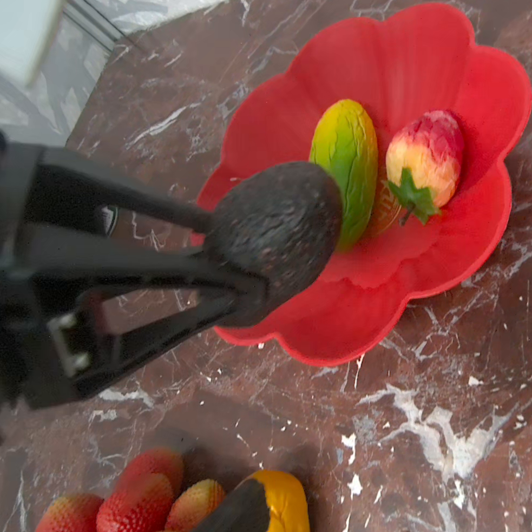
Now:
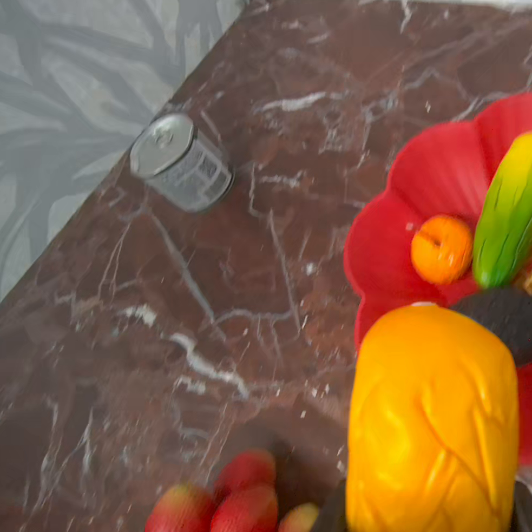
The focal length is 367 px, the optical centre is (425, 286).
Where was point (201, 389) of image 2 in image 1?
[113, 415]
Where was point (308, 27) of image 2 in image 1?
[164, 53]
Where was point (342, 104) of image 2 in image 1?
[201, 110]
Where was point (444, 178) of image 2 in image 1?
[279, 135]
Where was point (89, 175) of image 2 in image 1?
hidden
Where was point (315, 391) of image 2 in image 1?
[209, 378]
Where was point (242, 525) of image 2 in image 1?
[120, 512]
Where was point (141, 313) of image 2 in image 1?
hidden
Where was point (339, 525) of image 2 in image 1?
on the gripper
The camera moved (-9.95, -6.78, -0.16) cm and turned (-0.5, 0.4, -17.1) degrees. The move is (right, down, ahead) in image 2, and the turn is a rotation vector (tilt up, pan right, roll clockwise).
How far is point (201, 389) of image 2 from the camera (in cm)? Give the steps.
In image 1: (113, 415)
Lens distortion: small, but non-square pixels can throw off triangulation
Estimated depth ≈ 32.4 cm
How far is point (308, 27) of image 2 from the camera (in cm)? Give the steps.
In image 1: (164, 53)
Lens distortion: small, but non-square pixels can throw off triangulation
Estimated depth ≈ 51.0 cm
